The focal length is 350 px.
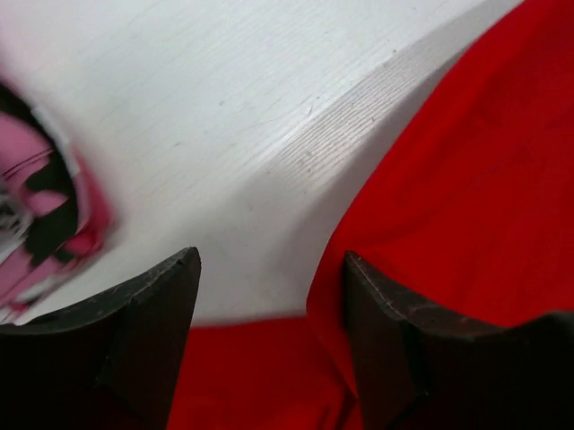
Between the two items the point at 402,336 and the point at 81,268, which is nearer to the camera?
the point at 402,336

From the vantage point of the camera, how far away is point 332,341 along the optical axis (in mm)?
161

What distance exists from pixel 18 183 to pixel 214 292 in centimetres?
12.1

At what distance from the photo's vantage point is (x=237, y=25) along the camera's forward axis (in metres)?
0.214

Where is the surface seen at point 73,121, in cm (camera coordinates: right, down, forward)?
(-13.0, -6.1, 21.9)

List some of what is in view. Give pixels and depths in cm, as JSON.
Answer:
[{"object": "red fabric", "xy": [466, 179], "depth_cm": 19.9}]

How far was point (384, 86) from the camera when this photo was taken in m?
0.216

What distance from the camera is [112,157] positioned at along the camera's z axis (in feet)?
0.724

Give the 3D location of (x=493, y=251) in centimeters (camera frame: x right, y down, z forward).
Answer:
(12.5, 1.9, 20.4)

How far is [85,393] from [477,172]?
209mm

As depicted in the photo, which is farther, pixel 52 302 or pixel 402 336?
pixel 52 302

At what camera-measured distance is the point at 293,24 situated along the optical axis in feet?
0.700

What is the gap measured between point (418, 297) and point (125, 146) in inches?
7.75

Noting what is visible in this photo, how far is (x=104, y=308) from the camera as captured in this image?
0.274 feet

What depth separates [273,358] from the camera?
22.1cm

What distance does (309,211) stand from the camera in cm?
22.2

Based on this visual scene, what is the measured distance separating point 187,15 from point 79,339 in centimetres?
21.0

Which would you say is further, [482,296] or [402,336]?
[482,296]
